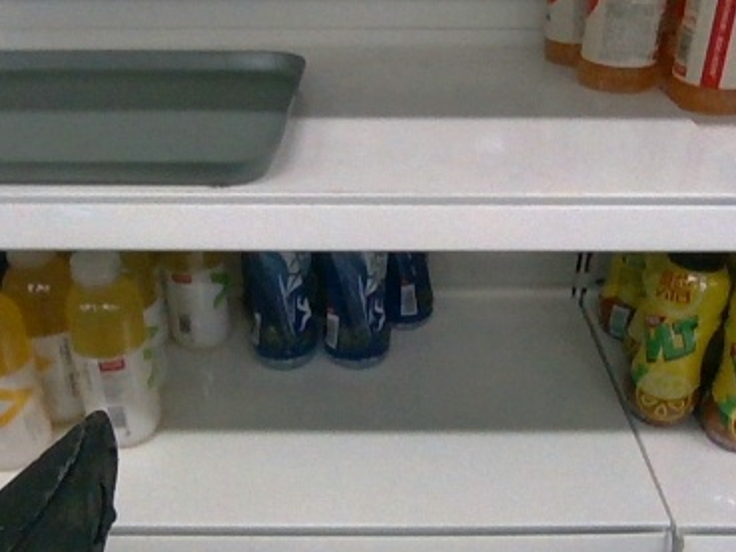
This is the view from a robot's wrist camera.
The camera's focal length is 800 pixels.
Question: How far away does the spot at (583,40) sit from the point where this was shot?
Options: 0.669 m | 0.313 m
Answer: 0.669 m

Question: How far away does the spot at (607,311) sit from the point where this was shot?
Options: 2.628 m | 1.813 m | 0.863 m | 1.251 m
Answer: 0.863 m

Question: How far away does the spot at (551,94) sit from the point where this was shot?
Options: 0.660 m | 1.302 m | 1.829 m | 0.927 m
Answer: 0.660 m

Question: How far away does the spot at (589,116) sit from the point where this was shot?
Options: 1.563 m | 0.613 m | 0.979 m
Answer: 0.613 m

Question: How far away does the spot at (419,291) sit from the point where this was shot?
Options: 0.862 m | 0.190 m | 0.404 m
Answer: 0.862 m

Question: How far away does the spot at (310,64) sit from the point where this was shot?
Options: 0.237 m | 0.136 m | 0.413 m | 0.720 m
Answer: 0.720 m

